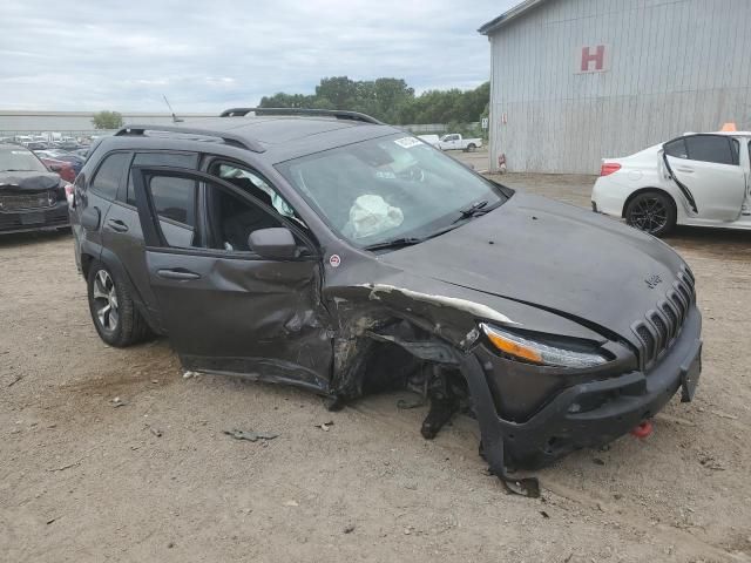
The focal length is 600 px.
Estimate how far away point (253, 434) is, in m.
3.48
